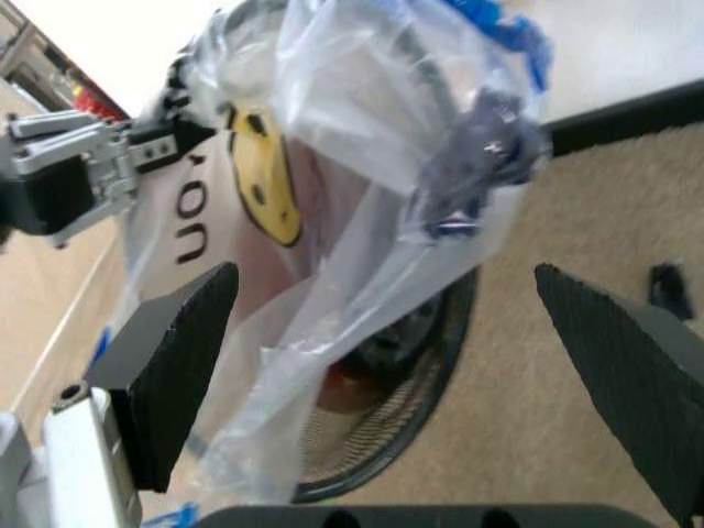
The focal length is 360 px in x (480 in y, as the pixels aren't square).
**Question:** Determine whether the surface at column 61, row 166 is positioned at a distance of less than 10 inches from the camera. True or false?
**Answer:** true

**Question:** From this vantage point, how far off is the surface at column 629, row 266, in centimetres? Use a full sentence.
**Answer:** The surface at column 629, row 266 sits 43.0 centimetres from the camera.

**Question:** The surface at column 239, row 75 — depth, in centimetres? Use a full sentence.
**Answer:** The distance between the lens and the surface at column 239, row 75 is 23.0 centimetres.

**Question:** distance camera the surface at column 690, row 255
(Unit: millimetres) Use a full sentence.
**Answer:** Seen from the camera, the surface at column 690, row 255 lies at a depth of 399 millimetres.

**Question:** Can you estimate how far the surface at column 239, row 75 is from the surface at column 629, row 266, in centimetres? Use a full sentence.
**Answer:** As the crow flies, the surface at column 629, row 266 to the surface at column 239, row 75 is 46.8 centimetres.

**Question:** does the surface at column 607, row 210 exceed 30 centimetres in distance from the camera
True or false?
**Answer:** true

